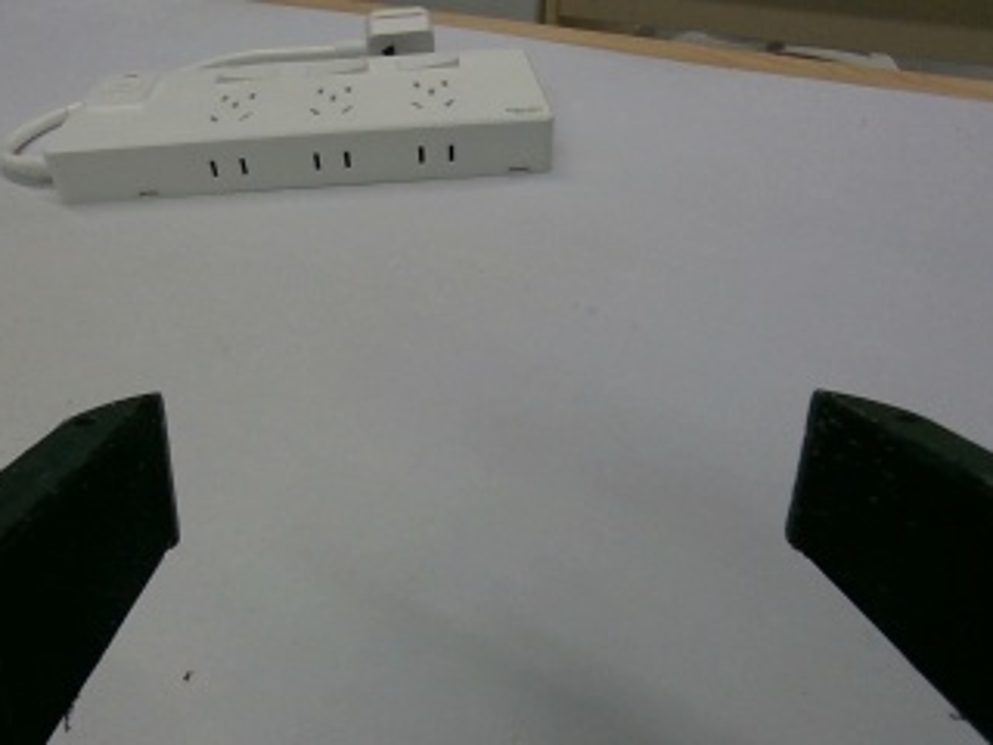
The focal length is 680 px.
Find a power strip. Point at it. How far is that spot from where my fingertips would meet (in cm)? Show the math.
Where the fingertips would meet: at (474, 411), depth ≈ 11.2 cm
Power strip: at (283, 125), depth ≈ 28.1 cm
Forward = object depth - fingertip depth = 28.1 - 11.2 = 16.9 cm
Right of the fingertips ≈ -6.6 cm
Down from the fingertips ≈ -10.9 cm
Distance = √(forward² + right² + down²) = √(16.9² + (-6.6)² + (-10.9)²) = 21.2 cm
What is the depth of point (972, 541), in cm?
7.0
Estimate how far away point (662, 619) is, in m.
0.142
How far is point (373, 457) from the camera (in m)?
0.179
